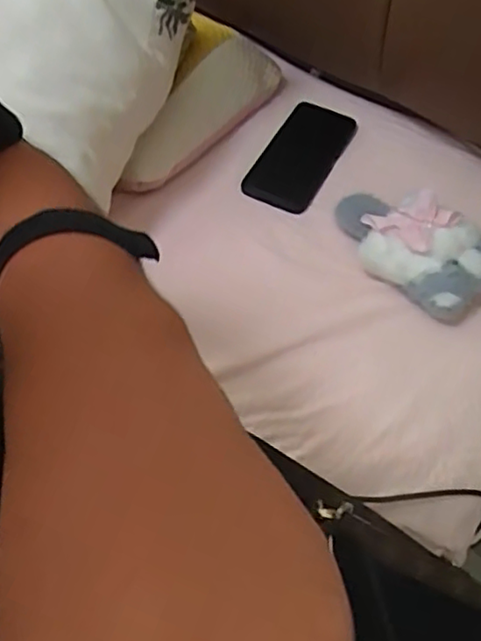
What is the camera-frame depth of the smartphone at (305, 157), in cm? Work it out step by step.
Edges: (331, 110), (268, 205)
Real size parallel to the image plane ≈ 13.4 cm
Size in pixels = sqrt((331 - 268)^2 + (205 - 110)^2) = 114 px
Focal length ≈ 630 px
Distance = focal length * real size / size in pixels = 630 * 13.4 / 114 = 74.1 cm
